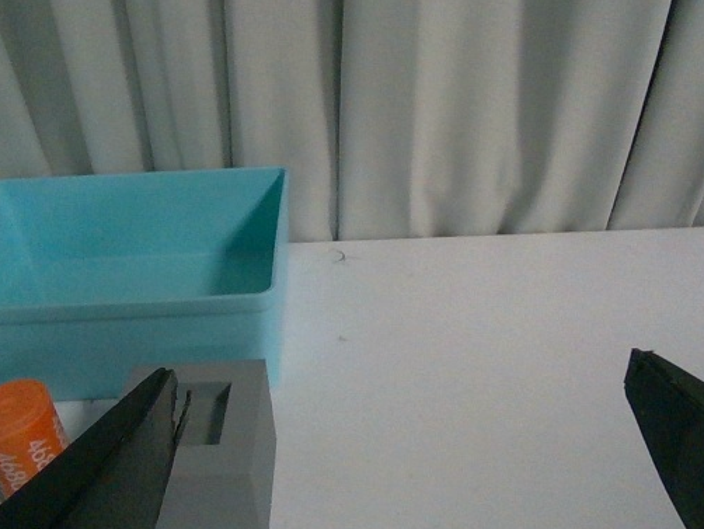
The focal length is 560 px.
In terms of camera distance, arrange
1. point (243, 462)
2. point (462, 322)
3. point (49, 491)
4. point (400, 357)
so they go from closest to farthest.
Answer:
point (49, 491), point (243, 462), point (400, 357), point (462, 322)

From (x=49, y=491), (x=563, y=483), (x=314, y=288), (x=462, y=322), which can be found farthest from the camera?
(x=314, y=288)

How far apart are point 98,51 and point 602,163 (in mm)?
531

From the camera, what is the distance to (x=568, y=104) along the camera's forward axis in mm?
566

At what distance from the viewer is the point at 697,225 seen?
0.674m

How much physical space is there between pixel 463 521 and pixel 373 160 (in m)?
0.361

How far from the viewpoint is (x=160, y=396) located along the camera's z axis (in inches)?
3.62

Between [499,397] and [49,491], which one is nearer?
[49,491]

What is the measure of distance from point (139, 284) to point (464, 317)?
336mm

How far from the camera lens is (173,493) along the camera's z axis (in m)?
0.299

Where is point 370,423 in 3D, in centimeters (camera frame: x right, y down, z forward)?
(1.4, 11.9, 42.5)

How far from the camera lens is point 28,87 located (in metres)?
0.552

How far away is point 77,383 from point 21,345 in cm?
5.2

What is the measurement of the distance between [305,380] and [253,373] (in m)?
0.112

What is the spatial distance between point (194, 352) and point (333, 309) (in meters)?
0.163

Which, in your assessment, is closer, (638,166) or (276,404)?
(276,404)

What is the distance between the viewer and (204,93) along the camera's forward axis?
54.1cm

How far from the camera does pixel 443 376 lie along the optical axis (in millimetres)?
467

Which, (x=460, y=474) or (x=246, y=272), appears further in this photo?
(x=246, y=272)

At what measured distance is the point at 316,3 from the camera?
1.670 feet

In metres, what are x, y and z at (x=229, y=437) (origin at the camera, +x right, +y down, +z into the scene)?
(-0.069, 0.097, 0.314)

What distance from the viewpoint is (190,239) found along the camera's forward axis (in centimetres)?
62.1

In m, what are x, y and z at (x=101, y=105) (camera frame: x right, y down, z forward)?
(-0.249, -0.158, 0.541)
